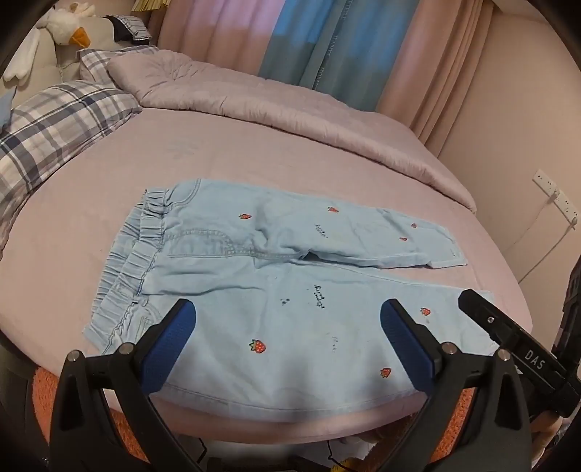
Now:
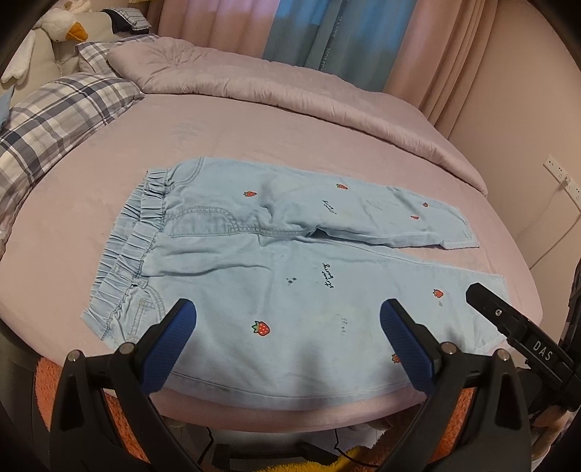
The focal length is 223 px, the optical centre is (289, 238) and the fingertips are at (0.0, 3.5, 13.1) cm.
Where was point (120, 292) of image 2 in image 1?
[121, 309]
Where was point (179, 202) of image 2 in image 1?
[177, 223]
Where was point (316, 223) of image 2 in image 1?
[308, 247]
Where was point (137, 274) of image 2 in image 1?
[137, 292]
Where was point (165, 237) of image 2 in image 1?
[164, 257]
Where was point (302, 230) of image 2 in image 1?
[295, 254]
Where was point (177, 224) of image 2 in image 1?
[175, 245]
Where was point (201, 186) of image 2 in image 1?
[198, 207]
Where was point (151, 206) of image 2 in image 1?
[151, 226]
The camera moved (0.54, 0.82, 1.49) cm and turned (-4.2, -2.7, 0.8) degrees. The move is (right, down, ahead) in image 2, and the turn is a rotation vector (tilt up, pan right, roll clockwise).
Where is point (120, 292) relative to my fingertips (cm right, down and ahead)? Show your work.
Match in image 1: (121, 309)
Lens distortion: noticeable, but triangulation still works here
With the camera's turn undone = (121, 309) rotated by (4.2, 2.7, -0.8) degrees = (141, 292)
Disparity in x = 141 - 120 = 21 px
Pixels from centre = 141 - 289 = -148 px
Depth = (focal length × move right - pixels from centre × move ahead) / disparity = (223 × 0.54 - (-148) × 1.49) / 21 = (120.42 - (-220.52)) / 21 = 340.94 / 21 = 16.2 cm
Right of the camera ≈ -16.1 cm
Down from the camera ≈ 5.2 cm
Offset = (right, down, depth) - fingertips = (-16.1, 5.2, 16.2) - (0.0, 3.5, 13.1) = (-16.1, 1.7, 3.1) cm
Would the fingertips close on that exact spot? no
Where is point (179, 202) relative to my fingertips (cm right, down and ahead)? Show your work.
Match in image 1: (177, 223)
Lens distortion: noticeable, but triangulation still works here
With the camera's turn undone = (177, 223) rotated by (4.2, 2.7, -0.8) degrees = (189, 208)
Disparity in x = 189 - 179 = 10 px
Pixels from centre = 189 - 289 = -100 px
Depth = (focal length × move right - pixels from centre × move ahead) / disparity = (223 × 0.54 - (-100) × 1.49) / 10 = (120.42 - (-149)) / 10 = 269.42 / 10 = 26.9 cm
Right of the camera ≈ -14.6 cm
Down from the camera ≈ -4.7 cm
Offset = (right, down, depth) - fingertips = (-14.6, -4.7, 26.9) - (0.0, 3.5, 13.1) = (-14.6, -8.2, 13.8) cm
Would the fingertips close on that exact spot? no
